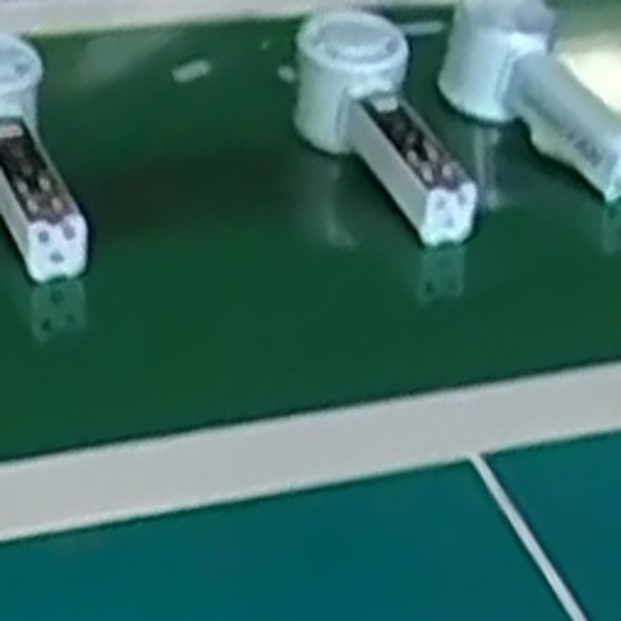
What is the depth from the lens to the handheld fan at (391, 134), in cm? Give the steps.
Opposite edges: (316, 13), (429, 246)
Physical size across the line of sight ≈ 13.5 cm
Size in pixels = √((429 - 316)² + (246 - 13)²) = 259 px
Focal length ≈ 1520 px
Distance from the camera = focal length × physical size / size in pixels = 1520 × 13.5 / 259 = 79.2 cm
